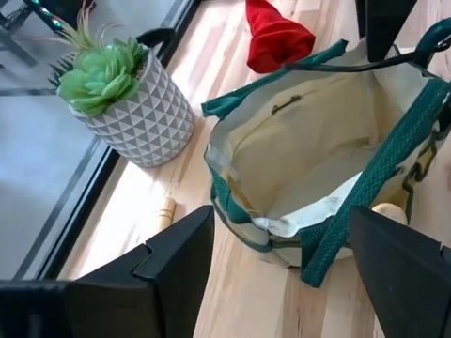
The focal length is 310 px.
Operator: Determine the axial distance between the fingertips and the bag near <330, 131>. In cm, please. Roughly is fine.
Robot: The bag near <330, 131>: 22 cm.
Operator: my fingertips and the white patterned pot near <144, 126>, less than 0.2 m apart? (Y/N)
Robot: N.
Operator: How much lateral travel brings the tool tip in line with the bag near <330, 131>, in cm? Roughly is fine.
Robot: Best guess: 7 cm right.
